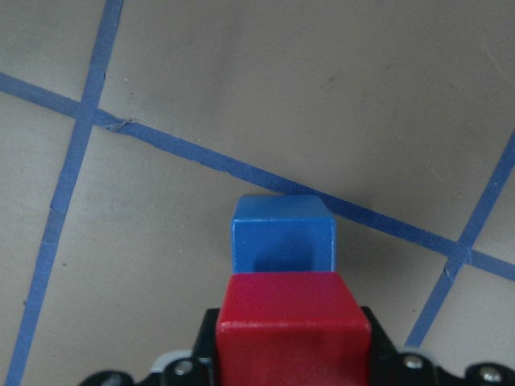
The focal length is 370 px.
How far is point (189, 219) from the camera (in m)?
0.23
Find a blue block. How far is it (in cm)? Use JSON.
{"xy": [282, 235], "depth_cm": 17.4}
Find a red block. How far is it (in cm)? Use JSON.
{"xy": [294, 322], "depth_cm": 12.6}
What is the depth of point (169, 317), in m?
0.24
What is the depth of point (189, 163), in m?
0.22
